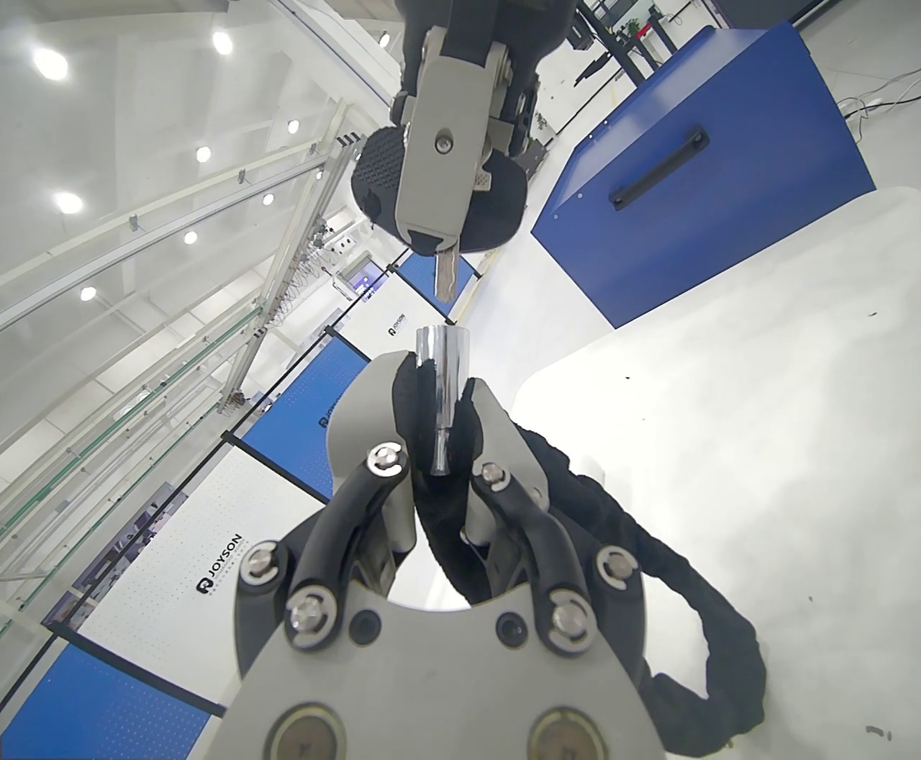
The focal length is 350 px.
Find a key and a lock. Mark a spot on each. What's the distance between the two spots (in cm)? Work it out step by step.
Key: pixel (445, 278), depth ≈ 12.3 cm
Lock: pixel (439, 354), depth ≈ 11.7 cm
Gap in the image plane ≈ 2.8 cm
Depth gap = 12.3 - 11.7 = 0.6 cm
Distance = √(gap in the image plane² + depth gap²) = √(2.8² + 0.6²) = 2.9 cm
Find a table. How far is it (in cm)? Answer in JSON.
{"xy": [719, 432], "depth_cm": 33.0}
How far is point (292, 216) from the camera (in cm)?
560.6
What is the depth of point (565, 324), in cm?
217.5
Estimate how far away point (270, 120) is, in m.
4.300
